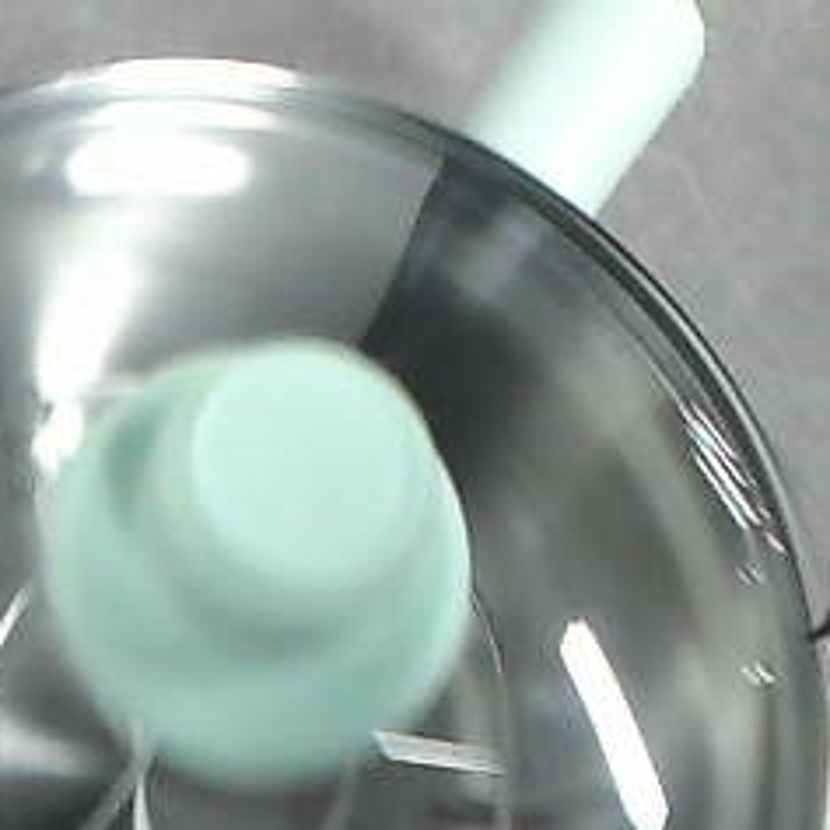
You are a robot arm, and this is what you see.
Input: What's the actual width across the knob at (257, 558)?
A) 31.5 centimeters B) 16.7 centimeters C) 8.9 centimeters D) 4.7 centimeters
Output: D
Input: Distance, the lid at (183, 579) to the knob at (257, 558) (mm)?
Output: 10 millimeters
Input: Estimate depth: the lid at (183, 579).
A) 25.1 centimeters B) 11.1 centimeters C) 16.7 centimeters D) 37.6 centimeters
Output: C
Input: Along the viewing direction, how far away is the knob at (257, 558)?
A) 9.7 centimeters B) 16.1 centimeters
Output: B
